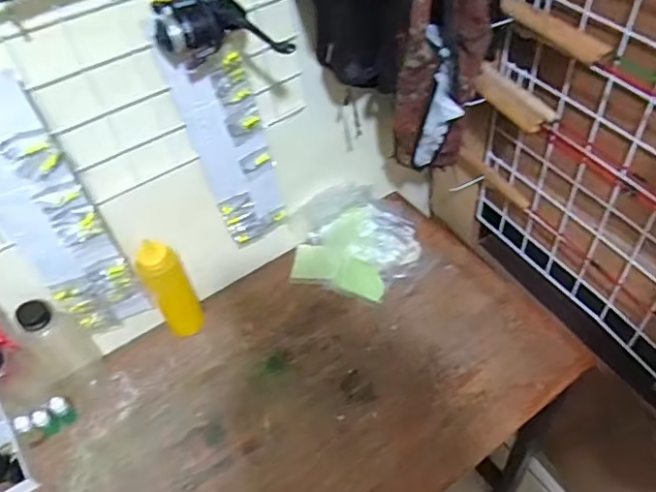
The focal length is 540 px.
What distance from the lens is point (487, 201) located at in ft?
3.207

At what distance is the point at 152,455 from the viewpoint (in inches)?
30.75

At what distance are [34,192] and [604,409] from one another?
37.74 inches

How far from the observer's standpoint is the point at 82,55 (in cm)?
61.6

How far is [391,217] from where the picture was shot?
95.7cm

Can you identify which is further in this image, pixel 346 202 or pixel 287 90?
pixel 346 202

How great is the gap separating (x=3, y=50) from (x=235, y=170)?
1.048 feet

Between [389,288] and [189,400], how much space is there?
1.215 feet

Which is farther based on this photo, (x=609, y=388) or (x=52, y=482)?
(x=609, y=388)

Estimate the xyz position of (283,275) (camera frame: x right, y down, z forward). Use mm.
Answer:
(-79, 53, 971)

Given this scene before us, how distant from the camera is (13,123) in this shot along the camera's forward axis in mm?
579

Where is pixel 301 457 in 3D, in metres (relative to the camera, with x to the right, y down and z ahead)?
(-0.036, 0.297, 0.764)

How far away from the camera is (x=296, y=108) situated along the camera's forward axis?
831 mm

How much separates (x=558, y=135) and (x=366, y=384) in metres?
0.461

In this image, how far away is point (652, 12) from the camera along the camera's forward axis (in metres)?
0.562

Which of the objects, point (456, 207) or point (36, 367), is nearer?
point (36, 367)

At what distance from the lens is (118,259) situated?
76.2 cm

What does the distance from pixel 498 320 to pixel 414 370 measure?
0.565 feet

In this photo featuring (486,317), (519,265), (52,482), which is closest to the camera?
(52,482)

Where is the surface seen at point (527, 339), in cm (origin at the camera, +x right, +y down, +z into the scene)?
(32.1, 15.0, 85.7)

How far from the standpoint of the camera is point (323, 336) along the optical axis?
2.895ft

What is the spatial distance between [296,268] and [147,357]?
0.938 ft

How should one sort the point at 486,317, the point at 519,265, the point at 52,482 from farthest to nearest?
1. the point at 519,265
2. the point at 486,317
3. the point at 52,482
